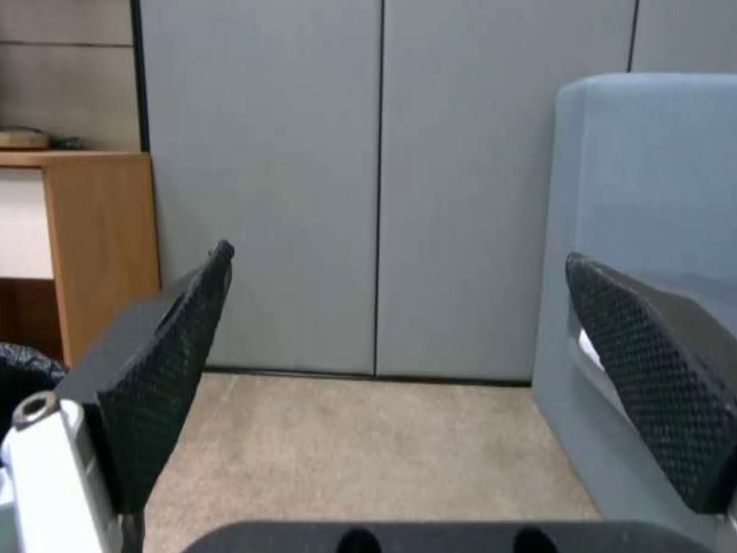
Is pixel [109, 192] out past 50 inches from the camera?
nope
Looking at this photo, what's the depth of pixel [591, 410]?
25.8 inches
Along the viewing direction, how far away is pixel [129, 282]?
33.3 inches
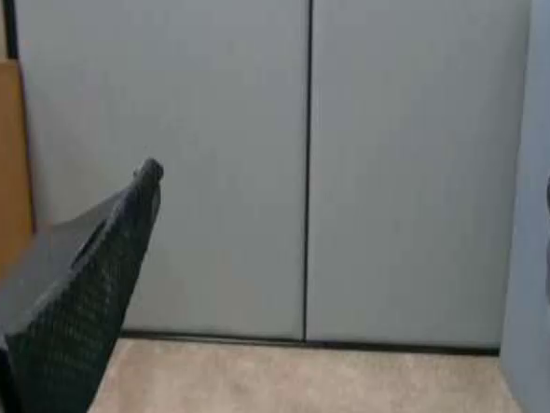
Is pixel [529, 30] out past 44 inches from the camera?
nope
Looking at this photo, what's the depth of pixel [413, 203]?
32.8 inches
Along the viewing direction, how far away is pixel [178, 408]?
30.7 inches
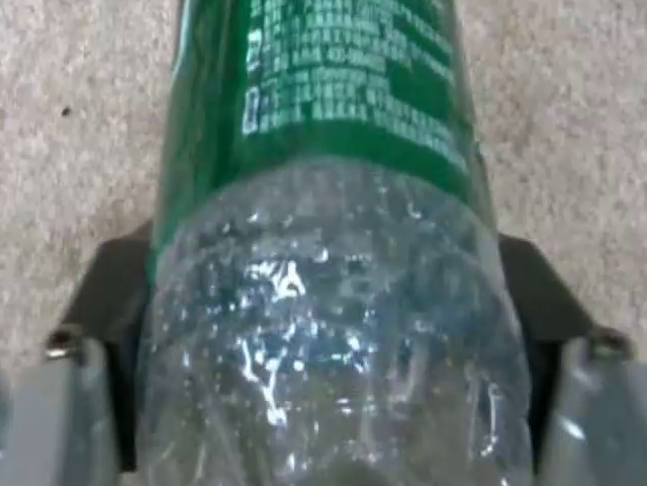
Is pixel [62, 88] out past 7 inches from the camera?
nope
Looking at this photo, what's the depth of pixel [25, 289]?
4.3 inches
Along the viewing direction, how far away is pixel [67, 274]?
4.4 inches
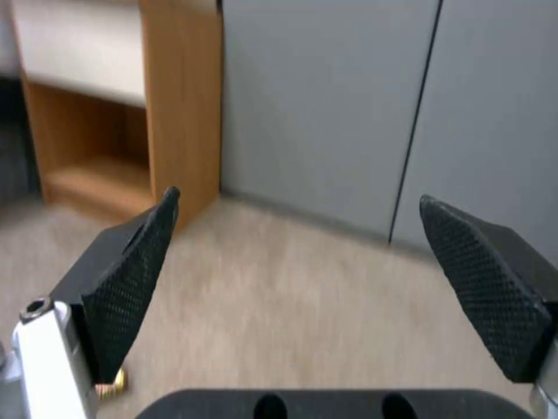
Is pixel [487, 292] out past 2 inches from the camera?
yep
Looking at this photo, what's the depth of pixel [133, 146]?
38.0 inches
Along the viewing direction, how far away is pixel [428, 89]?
25.6 inches
